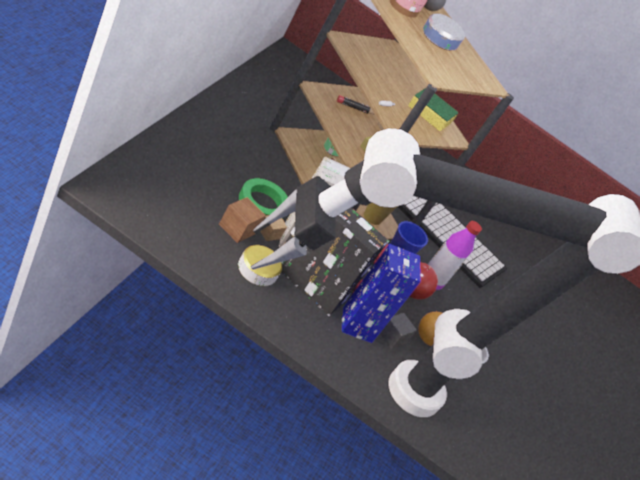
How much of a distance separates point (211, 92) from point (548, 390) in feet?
3.483

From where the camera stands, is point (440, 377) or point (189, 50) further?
point (189, 50)

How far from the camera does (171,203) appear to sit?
1796mm

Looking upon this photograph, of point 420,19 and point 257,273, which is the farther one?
point 420,19

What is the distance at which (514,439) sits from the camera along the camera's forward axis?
1.769 m

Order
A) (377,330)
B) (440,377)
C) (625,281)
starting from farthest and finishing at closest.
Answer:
(625,281), (377,330), (440,377)

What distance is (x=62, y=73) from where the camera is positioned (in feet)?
10.378

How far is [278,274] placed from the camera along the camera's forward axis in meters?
1.746

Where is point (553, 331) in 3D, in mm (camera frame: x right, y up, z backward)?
(561, -220, -2076)

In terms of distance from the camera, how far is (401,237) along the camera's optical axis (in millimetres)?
1933

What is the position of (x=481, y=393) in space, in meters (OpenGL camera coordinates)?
(0.340, -0.323, -1.818)

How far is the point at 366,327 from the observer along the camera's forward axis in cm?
174.5

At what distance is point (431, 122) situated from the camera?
186.0cm

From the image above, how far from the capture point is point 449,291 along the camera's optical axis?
2.004 metres

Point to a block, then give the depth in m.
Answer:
(241, 219), 1.772 m

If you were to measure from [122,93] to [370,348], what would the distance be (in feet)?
2.316

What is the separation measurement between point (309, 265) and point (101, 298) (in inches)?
39.88

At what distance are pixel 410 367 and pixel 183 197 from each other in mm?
590

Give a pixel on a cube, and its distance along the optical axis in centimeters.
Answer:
(274,230), 182.8 centimeters
